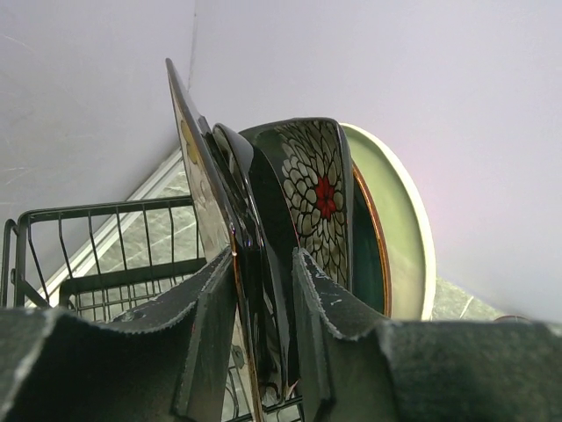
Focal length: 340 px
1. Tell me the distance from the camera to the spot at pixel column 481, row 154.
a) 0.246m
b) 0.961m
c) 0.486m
c) 0.486m
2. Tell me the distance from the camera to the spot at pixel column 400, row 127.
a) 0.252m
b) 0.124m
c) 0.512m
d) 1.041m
c) 0.512m
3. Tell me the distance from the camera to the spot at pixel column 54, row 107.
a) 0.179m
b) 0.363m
b) 0.363m
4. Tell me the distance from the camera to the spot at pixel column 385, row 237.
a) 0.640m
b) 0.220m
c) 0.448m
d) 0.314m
b) 0.220m
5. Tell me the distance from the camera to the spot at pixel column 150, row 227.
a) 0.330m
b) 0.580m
b) 0.580m
